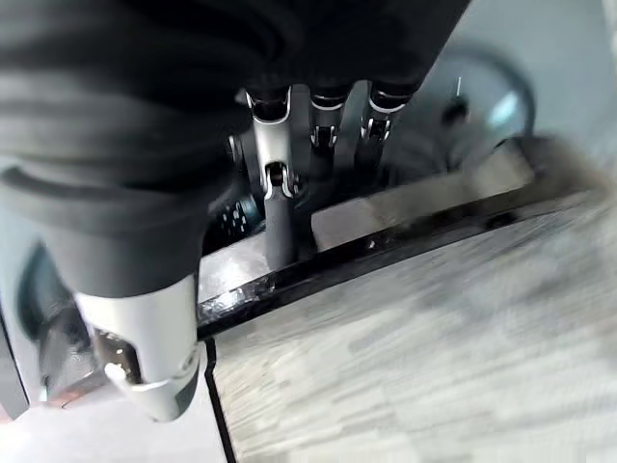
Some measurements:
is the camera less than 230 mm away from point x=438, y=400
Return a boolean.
True
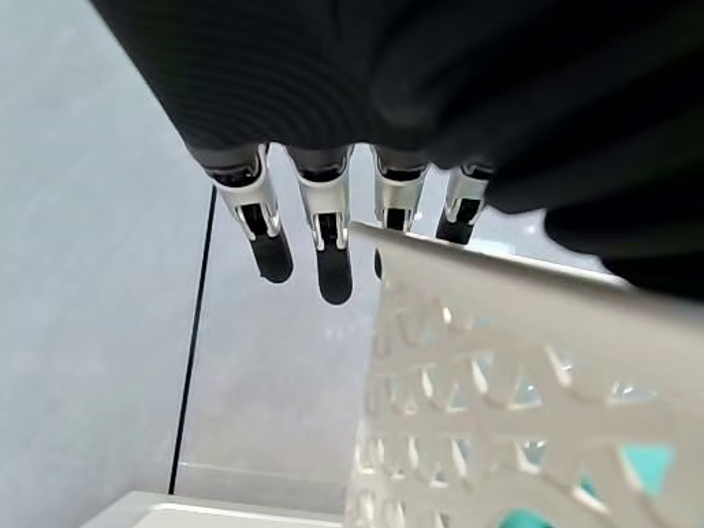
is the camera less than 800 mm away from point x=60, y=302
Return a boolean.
True
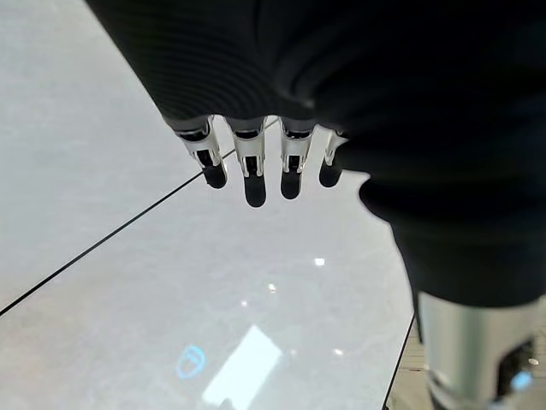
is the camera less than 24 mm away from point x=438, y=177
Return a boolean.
False
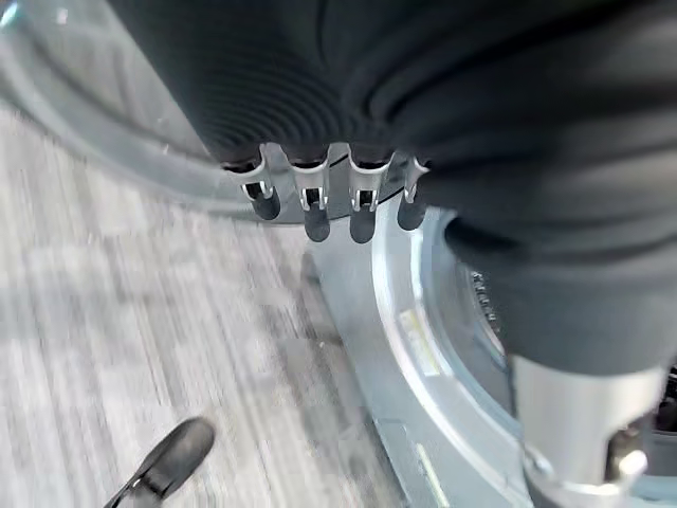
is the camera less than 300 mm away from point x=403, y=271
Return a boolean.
False
